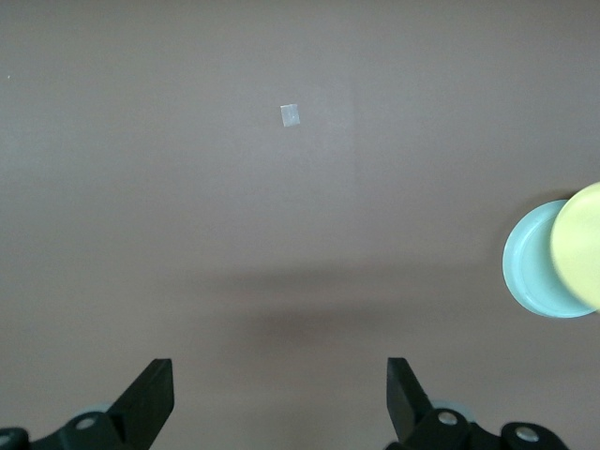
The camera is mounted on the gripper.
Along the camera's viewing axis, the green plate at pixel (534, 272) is 0.531 meters out.
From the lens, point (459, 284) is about 0.554 meters away.
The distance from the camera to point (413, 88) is 0.519 meters.
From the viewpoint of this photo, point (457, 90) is 0.518 meters away.
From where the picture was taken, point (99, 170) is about 0.547 meters away.
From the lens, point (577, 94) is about 0.514 meters away.
